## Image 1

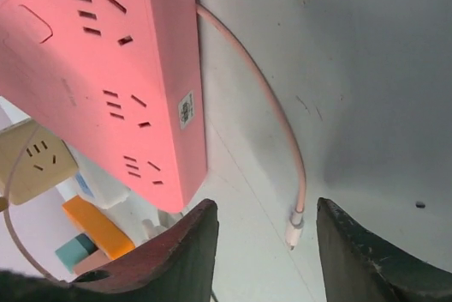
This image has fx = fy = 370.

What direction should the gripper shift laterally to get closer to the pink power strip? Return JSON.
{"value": "left"}

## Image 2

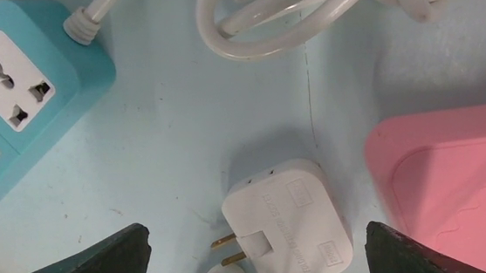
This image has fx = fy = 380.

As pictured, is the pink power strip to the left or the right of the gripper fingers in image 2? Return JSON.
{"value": "right"}

